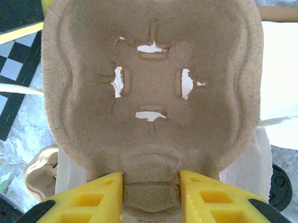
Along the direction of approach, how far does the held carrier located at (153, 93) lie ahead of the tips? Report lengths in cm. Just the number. 3.2
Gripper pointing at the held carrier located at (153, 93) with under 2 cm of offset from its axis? No.
